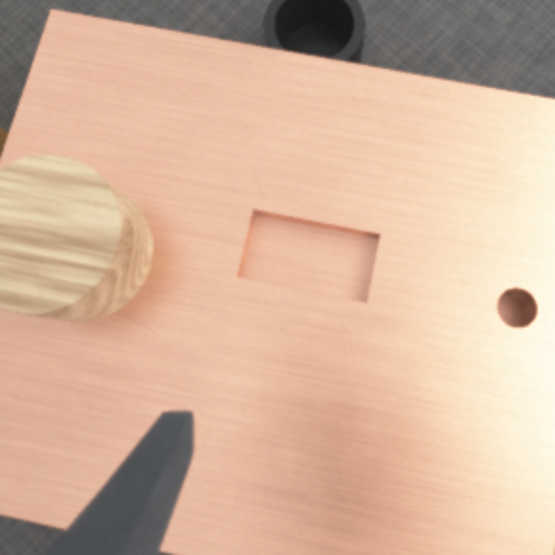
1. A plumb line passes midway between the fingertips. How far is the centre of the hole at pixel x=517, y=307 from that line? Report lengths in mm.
52
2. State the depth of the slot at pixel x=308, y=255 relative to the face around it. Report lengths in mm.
8
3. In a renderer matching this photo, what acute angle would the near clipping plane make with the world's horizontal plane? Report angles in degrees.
10
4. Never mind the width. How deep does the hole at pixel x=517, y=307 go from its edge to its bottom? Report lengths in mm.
18
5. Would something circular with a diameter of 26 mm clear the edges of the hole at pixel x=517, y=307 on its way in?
No.
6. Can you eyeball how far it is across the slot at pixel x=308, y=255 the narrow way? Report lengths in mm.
23
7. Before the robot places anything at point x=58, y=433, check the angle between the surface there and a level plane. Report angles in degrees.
0
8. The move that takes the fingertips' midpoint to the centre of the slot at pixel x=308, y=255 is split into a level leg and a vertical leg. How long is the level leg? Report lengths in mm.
53
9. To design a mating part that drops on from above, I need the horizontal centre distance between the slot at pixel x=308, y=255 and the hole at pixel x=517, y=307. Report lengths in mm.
70
